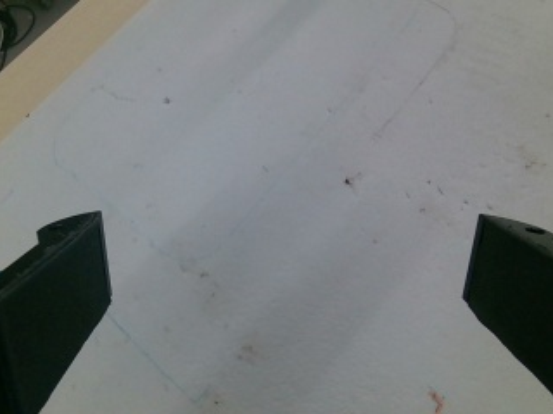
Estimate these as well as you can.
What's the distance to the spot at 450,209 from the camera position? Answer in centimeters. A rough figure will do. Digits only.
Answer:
24
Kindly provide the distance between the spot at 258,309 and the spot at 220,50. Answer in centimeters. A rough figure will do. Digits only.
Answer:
21
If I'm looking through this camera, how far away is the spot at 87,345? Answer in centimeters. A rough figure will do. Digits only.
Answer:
23
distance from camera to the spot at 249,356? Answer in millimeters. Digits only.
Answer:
220
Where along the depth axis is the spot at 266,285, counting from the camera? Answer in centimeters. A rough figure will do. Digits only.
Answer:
23
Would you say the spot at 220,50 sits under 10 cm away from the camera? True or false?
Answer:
False.
